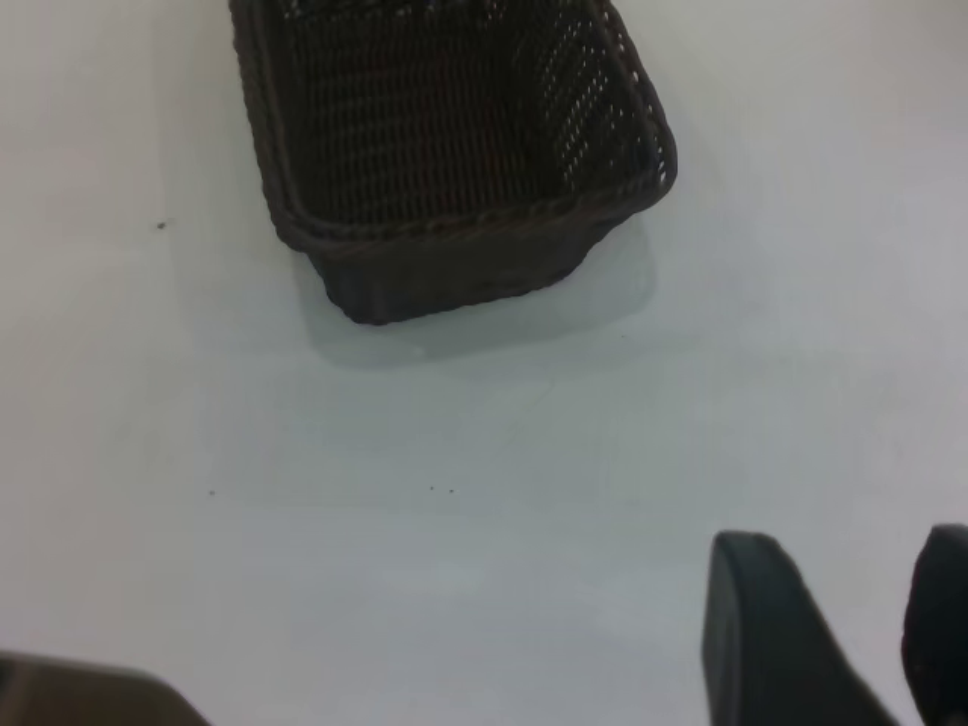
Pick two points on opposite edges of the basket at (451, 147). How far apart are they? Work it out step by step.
Physical size ≈ 19.8 cm
Edge pixels: (263, 170), (657, 98)
Size in the image = sqrt((657 - 263)^2 + (170 - 98)^2) = 401 px
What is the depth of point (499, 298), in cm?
52.0
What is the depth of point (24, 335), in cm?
49.8
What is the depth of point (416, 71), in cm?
60.6
